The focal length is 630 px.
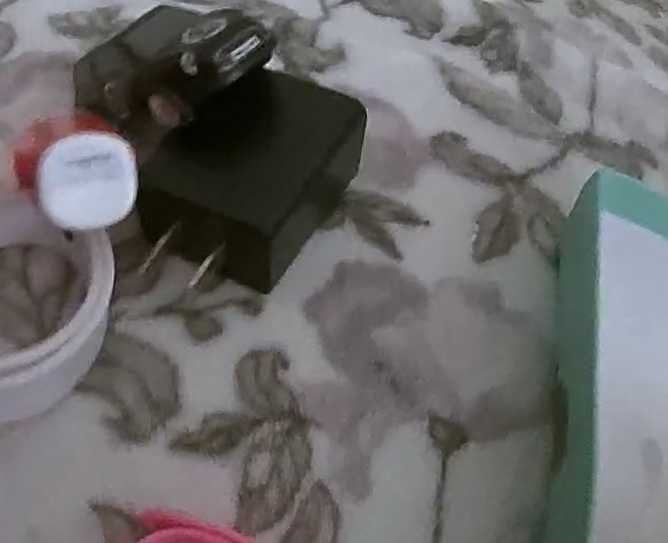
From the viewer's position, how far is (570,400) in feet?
0.442

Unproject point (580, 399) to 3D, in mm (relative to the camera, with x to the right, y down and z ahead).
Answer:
(54, 24, 126)

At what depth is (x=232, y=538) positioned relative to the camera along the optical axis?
0.369 feet

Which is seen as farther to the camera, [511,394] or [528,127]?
[528,127]

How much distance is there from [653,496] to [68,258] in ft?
0.532

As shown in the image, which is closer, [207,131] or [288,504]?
[288,504]

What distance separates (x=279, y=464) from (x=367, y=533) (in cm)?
2.4

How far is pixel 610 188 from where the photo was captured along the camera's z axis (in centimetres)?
16.2

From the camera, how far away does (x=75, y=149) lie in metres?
0.114

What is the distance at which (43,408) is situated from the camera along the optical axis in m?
0.126

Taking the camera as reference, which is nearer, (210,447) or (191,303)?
(210,447)

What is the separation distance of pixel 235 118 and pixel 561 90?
0.148m

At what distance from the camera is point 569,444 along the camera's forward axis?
0.127 meters

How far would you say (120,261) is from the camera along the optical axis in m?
0.157

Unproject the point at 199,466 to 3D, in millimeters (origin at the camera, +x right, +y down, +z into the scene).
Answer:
(-28, 42, 127)

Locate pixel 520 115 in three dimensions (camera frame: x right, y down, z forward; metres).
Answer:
(0.069, -0.059, 0.219)

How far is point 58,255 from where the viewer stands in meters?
0.155

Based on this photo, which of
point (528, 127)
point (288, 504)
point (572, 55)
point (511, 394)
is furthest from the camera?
point (572, 55)

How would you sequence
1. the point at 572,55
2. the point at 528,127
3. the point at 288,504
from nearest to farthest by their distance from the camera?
the point at 288,504
the point at 528,127
the point at 572,55

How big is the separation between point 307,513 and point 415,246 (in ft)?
0.264

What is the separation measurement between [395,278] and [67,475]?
0.096m

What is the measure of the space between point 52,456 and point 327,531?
63 millimetres

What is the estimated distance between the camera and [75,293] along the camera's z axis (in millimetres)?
149
